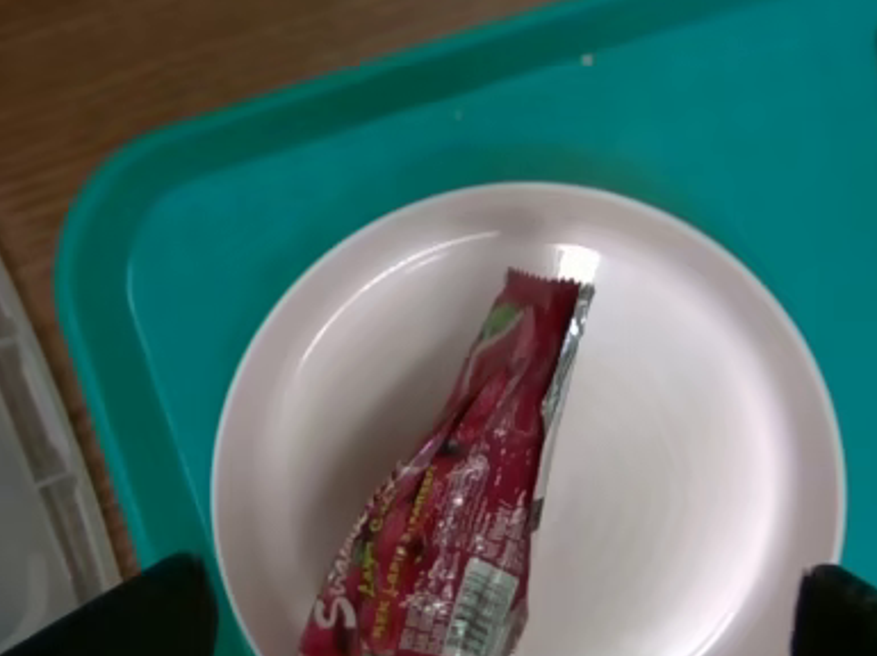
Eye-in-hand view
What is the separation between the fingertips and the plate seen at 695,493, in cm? 15.1 centimeters in a straight line.
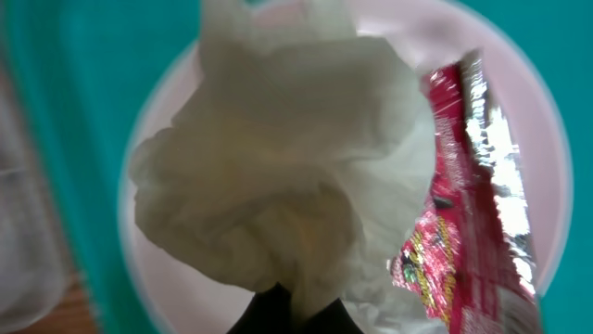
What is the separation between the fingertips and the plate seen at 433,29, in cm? 10.4 centimeters in a straight line.
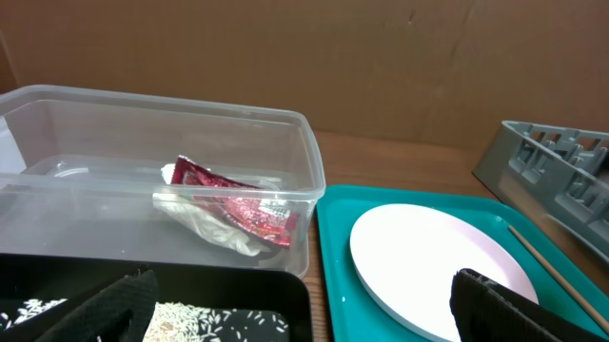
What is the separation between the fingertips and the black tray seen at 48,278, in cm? 24.7 centimeters in a straight line.
